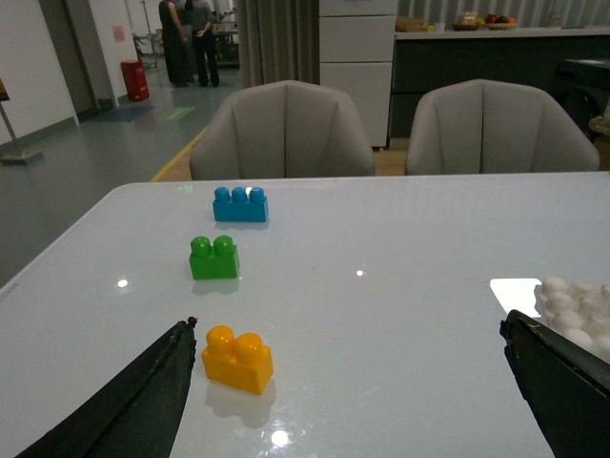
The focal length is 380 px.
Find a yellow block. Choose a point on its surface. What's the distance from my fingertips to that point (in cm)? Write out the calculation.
Where the fingertips would meet: pixel (338, 315), depth ≈ 10.2 cm
Yellow block: pixel (236, 359), depth ≈ 36.9 cm
Ahead = object depth - fingertip depth = 36.9 - 10.2 = 26.7 cm
Right of the fingertips ≈ -7.5 cm
Down from the fingertips ≈ 9.9 cm
Straight-line distance = √(ahead² + right² + down²) = √(26.7² + (-7.5)² + 9.9²) = 29.4 cm
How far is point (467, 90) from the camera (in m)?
1.033
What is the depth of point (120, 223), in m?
0.719
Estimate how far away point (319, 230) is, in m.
0.670
